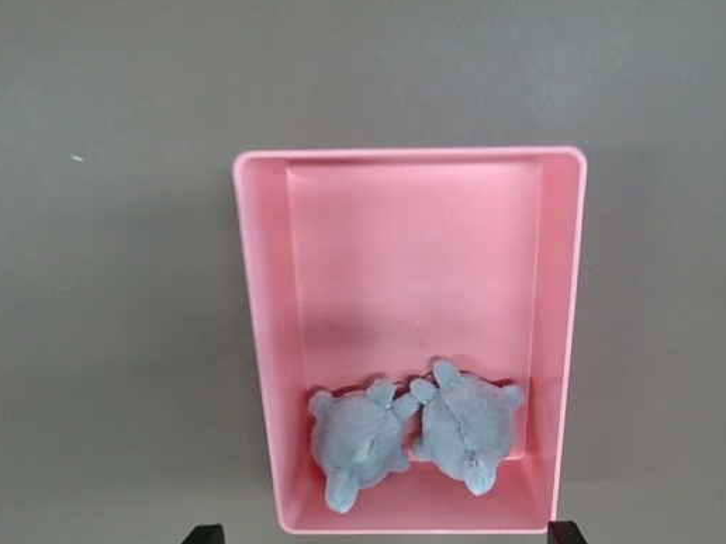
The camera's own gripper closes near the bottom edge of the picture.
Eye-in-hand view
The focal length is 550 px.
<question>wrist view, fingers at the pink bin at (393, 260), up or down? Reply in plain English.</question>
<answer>Up, as the camera sees it.</answer>
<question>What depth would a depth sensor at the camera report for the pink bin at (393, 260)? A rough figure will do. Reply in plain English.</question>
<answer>Close to 19 inches.</answer>
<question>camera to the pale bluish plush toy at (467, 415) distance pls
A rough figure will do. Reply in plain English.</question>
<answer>It's 19 inches away.</answer>
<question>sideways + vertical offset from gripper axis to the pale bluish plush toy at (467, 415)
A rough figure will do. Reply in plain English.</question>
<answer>It's 2 inches right and 2 inches down in the gripper's frame.</answer>
